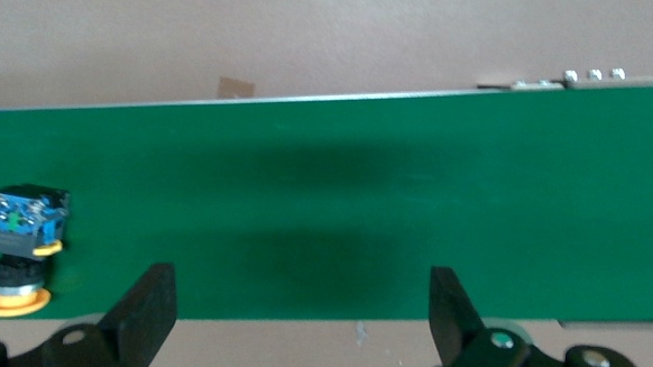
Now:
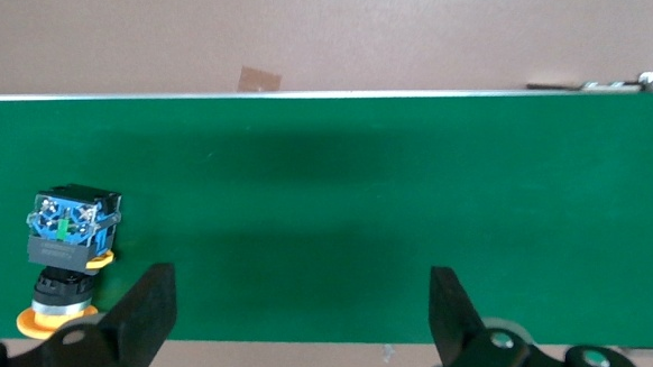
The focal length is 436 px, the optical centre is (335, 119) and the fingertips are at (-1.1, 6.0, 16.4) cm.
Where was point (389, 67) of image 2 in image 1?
[352, 74]
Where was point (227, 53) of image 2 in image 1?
[206, 65]
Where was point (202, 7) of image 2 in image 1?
[182, 25]
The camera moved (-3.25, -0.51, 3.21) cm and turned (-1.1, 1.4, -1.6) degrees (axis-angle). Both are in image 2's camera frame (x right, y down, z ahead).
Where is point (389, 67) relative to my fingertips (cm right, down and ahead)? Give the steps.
In image 1: (352, 74)
Lens distortion: small
Without the rotation = (352, 74) rotated by (1.1, -1.4, 1.6) degrees = (343, 66)
Parallax in x = 343 - 389 = -46 px
Pixels from centre = 343 - 335 = 8 px
Depth = (focal length · move right - pixels from centre · move ahead) / parallax = (436 · (-3.25) - 8 · 3.21) / (-46) = (-1417 - 25.68) / (-46) = -1442.68 / (-46) = 31.4 cm
Right of the camera = (x - centre x) · depth / focal length = (389 - 335) · 31.4 / 436 = 3.9 cm
Down from the camera = (y - centre y) · depth / focal length = (67 - 119) · 31.4 / 436 = -3.7 cm
Offset = (right, down, depth) - fingertips = (3.9, -3.7, 31.4) - (-1.1, 6.0, 16.4) = (5.0, -9.7, 15.0) cm
Would closing now pinch that exact spot? no
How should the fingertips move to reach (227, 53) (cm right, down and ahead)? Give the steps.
In image 1: (206, 65)
Lens distortion: small
Without the rotation = (206, 65) rotated by (1.1, -1.4, 1.6) degrees = (196, 52)
Parallax in x = 196 - 227 = -31 px
Pixels from centre = 196 - 335 = -139 px
Depth = (focal length · move right - pixels from centre · move ahead) / parallax = (436 · (-3.25) - (-139) · 3.21) / (-31) = (-1417 - (-446.19)) / (-31) = -970.81 / (-31) = 31.3 cm
Right of the camera = (x - centre x) · depth / focal length = (227 - 335) · 31.3 / 436 = -7.8 cm
Down from the camera = (y - centre y) · depth / focal length = (53 - 119) · 31.3 / 436 = -4.7 cm
Offset = (right, down, depth) - fingertips = (-7.8, -4.7, 31.3) - (-1.1, 6.0, 16.4) = (-6.7, -10.7, 14.9) cm
Would closing now pinch that exact spot? no
